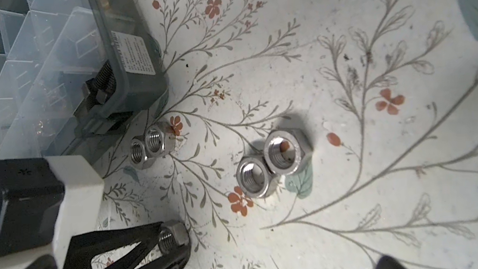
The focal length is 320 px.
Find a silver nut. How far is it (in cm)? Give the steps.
Pixel: (287, 149)
Edge pixels: (263, 152), (311, 152)
Apparent size = 311 - 263 = 48 px
Real size ≈ 2.7 cm
Depth = focal length · real size / apparent size = 320 · 2.7 / 48 = 18.0 cm
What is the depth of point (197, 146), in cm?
23.6
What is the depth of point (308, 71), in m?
0.18
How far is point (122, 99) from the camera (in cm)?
21.8
